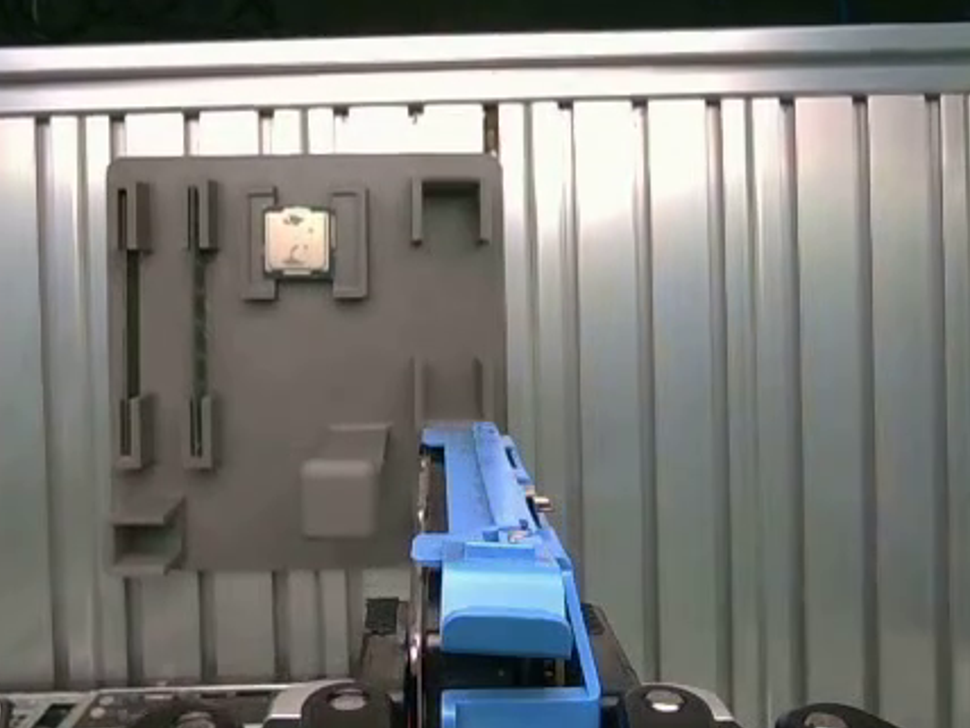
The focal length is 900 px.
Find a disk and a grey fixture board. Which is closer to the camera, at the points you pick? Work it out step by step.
Disk: at (490, 561), depth ≈ 13.4 cm
Grey fixture board: at (304, 379), depth ≈ 47.0 cm
Compare the depths: 13.4 < 47.0
Closer: disk
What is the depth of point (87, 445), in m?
0.479
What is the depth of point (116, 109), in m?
0.475
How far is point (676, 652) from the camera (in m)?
0.482
